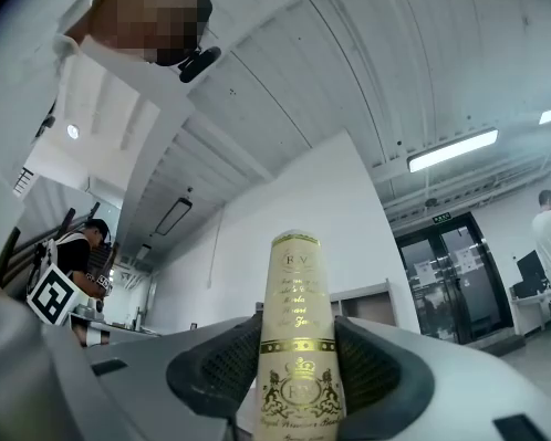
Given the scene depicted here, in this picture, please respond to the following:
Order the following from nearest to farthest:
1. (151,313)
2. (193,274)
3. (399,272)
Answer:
(399,272) → (193,274) → (151,313)

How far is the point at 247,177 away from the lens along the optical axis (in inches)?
89.29

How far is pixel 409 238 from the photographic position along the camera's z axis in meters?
2.952

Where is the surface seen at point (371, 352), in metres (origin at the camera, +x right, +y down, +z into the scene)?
(0.041, 0.059, 0.054)

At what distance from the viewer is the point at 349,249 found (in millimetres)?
988

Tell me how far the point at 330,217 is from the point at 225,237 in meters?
1.464

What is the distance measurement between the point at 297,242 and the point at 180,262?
3.509 m

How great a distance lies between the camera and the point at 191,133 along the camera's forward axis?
1.754 meters

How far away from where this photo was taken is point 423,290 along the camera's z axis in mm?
2321

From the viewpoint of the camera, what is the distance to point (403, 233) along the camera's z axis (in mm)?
2967

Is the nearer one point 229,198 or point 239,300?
point 239,300

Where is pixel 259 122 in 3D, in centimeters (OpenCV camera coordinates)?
(-18.4, -103.2, 164.6)

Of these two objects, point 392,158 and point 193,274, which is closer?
point 392,158

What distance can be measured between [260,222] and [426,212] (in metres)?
3.043

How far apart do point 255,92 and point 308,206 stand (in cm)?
120.2

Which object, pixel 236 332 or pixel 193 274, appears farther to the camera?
pixel 193 274

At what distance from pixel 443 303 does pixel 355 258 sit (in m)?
3.037

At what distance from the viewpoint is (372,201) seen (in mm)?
1027

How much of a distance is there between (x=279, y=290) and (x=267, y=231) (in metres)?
1.532

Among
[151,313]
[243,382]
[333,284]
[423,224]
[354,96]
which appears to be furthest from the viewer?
[151,313]

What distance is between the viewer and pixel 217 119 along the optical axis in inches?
63.77

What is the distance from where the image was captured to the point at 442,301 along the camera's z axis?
1.982 m

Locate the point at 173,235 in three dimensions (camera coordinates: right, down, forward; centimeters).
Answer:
(-223.2, 30.4, 340.3)
